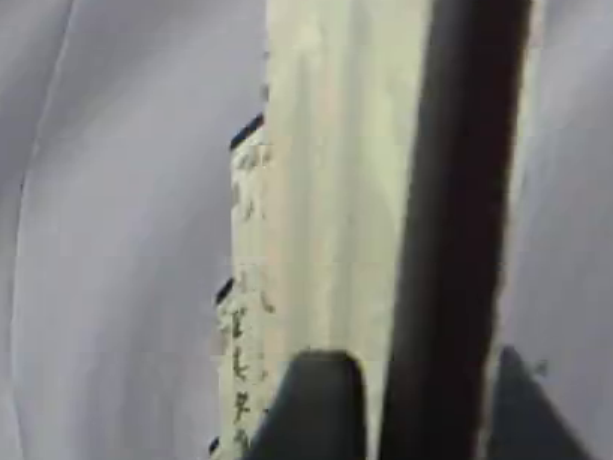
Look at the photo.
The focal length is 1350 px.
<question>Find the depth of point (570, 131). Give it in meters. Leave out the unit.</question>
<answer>1.266</answer>
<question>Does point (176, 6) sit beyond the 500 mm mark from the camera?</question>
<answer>Yes.</answer>
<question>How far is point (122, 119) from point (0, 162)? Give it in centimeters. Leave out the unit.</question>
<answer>11.7</answer>
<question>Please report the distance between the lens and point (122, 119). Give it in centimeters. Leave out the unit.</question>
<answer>124.3</answer>
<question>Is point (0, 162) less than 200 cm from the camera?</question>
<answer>Yes.</answer>
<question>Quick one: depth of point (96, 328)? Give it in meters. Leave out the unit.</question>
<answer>1.330</answer>
